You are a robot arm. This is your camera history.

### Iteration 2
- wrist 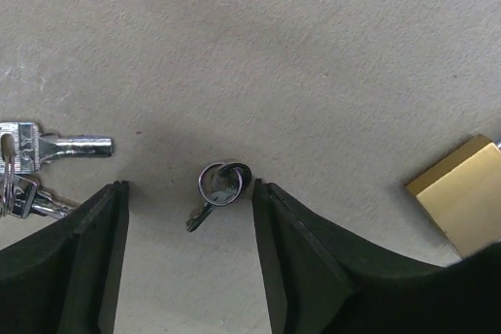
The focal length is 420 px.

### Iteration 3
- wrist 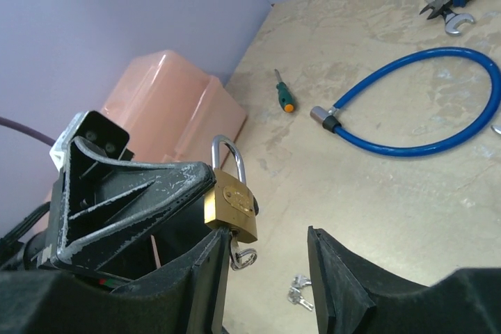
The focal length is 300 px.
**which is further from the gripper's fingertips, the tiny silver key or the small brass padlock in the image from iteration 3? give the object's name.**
tiny silver key

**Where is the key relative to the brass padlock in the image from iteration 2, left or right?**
left

